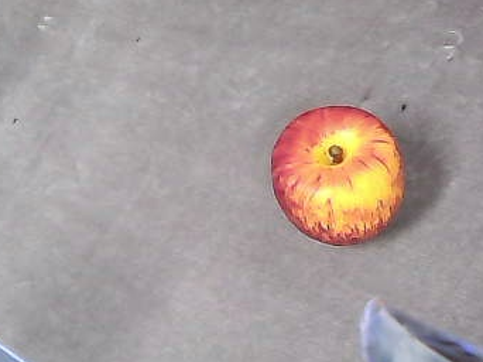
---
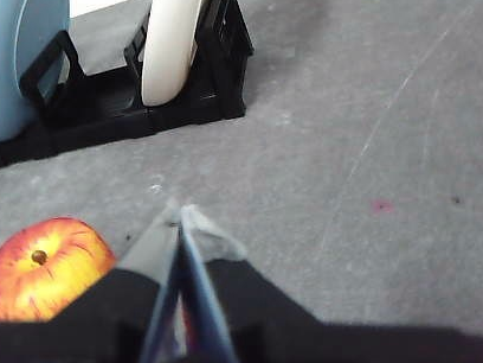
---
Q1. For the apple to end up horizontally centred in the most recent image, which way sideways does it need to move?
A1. Right

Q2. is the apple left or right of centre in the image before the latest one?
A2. Right

